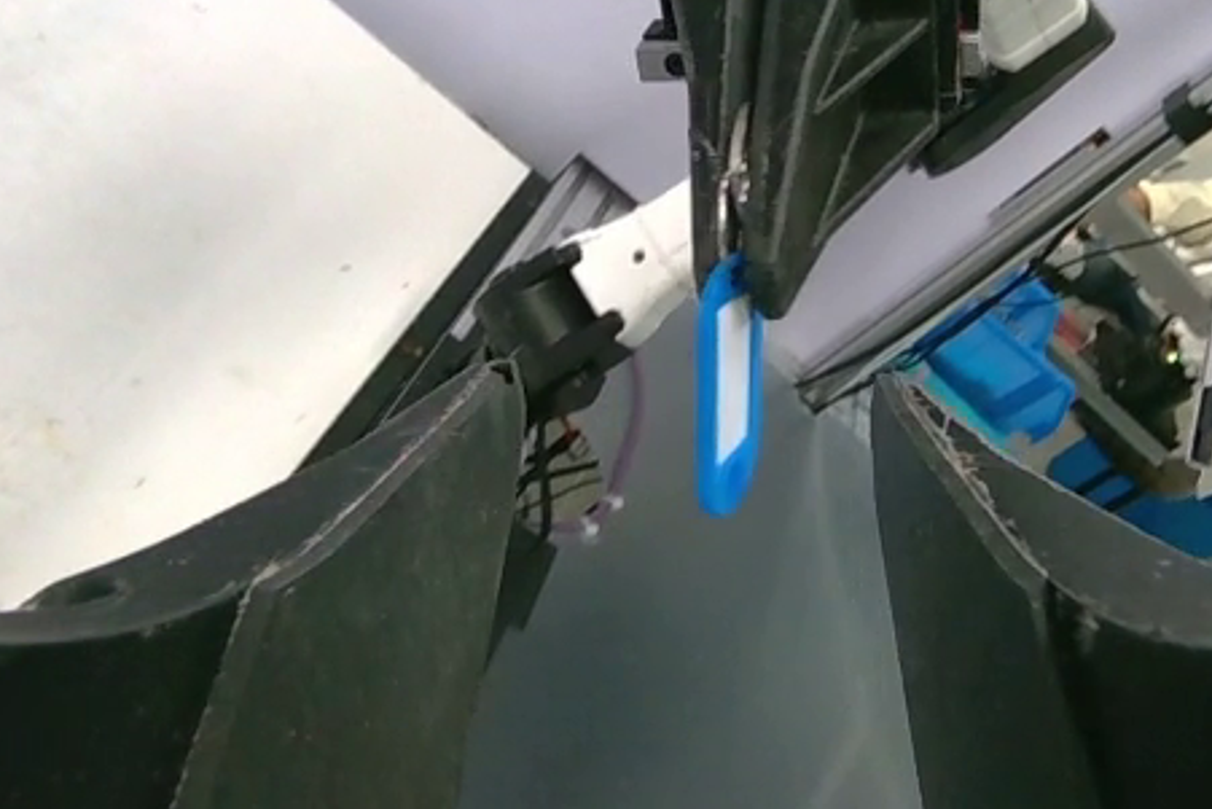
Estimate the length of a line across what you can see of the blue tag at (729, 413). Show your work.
Physical size ~ 4.2 cm
Endpoints: (729, 259), (729, 512)
Size in the image = 512 - 259 = 253 px
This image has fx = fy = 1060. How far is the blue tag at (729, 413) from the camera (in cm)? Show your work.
Depth = focal length * physical size / size in the image = 1060 * 4.2 / 253 = 17.6 cm
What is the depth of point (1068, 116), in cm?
80.3
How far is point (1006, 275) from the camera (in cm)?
86.2
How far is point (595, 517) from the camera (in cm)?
70.4
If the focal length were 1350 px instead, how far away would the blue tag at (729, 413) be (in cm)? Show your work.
Depth = focal length * physical size / size in the image = 1350 * 4.2 / 253 = 22.4 cm
